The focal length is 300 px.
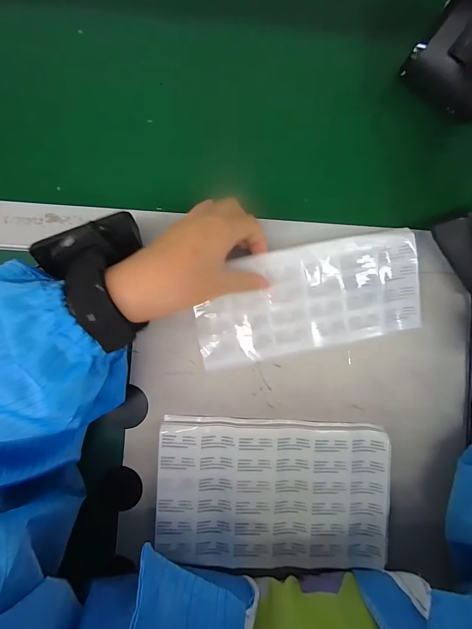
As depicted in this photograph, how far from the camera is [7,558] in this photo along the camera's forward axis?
0.15 meters

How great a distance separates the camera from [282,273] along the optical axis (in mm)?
251

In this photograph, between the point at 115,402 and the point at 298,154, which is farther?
the point at 298,154

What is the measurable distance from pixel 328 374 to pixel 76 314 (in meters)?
0.20

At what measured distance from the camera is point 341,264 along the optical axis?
0.828 feet

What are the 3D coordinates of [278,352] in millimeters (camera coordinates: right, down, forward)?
(38, 33, 262)

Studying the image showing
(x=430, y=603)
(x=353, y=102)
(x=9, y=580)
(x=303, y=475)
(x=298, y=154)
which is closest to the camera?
(x=9, y=580)

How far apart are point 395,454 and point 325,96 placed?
1.690 ft

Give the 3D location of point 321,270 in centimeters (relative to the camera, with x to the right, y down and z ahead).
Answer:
(7.2, -3.7, 25.3)

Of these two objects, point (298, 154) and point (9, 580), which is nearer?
point (9, 580)

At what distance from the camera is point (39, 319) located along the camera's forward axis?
0.553ft

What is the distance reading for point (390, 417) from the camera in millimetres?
272

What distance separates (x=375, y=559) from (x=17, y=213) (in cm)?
42.8

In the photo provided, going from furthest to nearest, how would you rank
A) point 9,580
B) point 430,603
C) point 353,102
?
point 353,102, point 430,603, point 9,580

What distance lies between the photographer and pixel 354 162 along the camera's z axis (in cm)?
48.5

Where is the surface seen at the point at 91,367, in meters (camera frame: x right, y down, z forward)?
(-0.088, 0.032, 0.182)

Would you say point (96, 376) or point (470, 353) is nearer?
point (96, 376)

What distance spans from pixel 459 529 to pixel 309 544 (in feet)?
0.38

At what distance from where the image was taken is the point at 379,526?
0.843 feet

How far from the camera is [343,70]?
1.487 ft

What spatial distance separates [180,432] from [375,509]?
0.18m

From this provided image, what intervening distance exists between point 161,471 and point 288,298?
0.596ft

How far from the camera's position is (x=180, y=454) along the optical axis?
25.1cm
